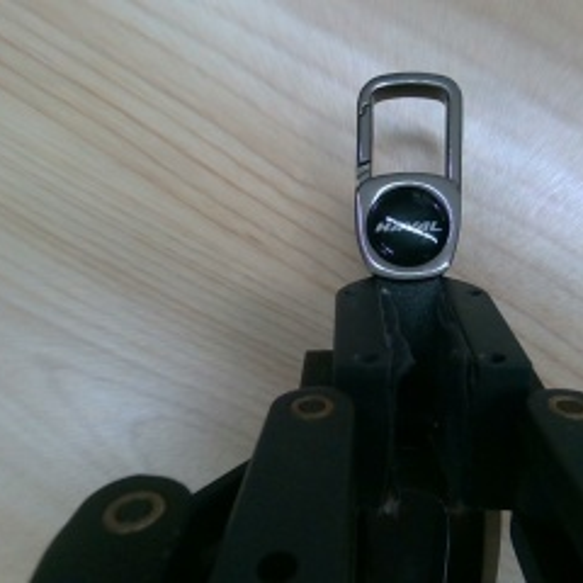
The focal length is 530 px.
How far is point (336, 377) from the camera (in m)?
0.078
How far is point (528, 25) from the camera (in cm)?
12.8
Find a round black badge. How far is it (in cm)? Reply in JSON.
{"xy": [409, 219], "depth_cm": 9.4}
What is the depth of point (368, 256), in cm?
9.6
